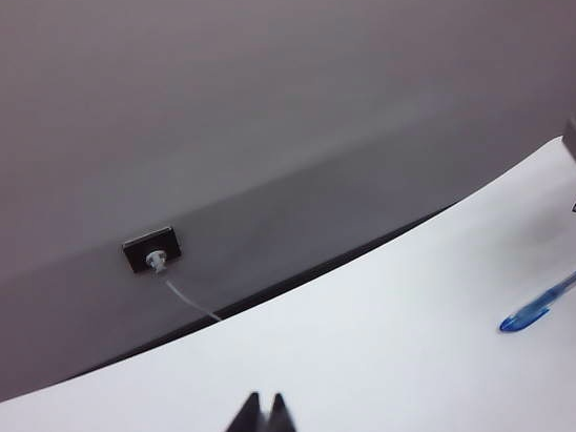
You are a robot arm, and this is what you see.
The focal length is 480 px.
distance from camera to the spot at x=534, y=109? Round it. 108 centimeters
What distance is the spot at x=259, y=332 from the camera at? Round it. 41 centimeters
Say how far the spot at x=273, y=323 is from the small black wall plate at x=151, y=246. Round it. 47 centimeters
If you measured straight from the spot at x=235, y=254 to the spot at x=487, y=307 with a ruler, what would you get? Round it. 61 centimeters
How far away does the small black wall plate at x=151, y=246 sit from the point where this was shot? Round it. 83 centimeters
